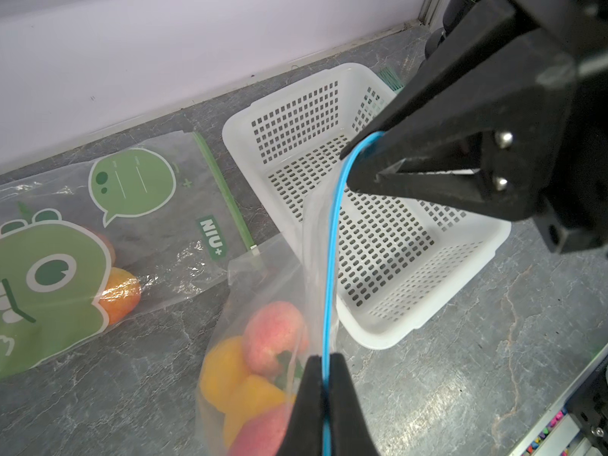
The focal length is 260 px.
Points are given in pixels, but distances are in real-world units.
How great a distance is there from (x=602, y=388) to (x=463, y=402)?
7.87 inches

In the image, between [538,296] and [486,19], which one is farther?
[538,296]

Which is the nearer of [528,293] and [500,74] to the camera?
[500,74]

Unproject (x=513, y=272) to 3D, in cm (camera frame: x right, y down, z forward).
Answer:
(34.8, 6.9, 40.4)

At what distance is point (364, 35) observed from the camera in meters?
0.62

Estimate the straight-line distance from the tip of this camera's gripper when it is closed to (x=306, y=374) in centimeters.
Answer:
1.5

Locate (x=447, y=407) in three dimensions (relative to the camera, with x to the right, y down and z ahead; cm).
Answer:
(19.3, 22.5, 33.4)

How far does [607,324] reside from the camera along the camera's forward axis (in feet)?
1.24

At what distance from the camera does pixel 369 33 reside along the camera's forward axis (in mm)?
623

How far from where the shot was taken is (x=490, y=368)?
35.2 centimetres

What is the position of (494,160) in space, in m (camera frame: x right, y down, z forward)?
(0.066, -0.022, 0.085)

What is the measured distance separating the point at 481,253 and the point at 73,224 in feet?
1.69

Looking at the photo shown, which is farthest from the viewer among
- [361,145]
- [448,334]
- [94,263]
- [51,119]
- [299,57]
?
[299,57]

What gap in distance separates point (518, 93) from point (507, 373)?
0.43m

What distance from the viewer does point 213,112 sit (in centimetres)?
50.8

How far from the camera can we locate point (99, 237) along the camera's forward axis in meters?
0.35

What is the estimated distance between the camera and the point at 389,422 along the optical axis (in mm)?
328

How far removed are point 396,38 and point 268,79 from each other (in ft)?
1.11

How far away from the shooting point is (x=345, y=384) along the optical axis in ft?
0.25

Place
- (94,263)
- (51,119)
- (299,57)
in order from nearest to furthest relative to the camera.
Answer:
1. (94,263)
2. (51,119)
3. (299,57)

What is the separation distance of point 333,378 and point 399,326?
0.723ft

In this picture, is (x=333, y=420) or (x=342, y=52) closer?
(x=333, y=420)

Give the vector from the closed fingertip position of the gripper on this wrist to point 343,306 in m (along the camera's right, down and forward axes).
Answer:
(0.038, 0.031, 0.183)

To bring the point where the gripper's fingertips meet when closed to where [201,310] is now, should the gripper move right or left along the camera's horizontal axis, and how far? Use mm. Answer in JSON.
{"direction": "left", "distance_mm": 150}

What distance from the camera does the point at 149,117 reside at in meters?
0.50

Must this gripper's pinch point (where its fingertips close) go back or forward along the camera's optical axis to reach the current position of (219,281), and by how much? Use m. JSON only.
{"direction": "forward", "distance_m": 0.289}
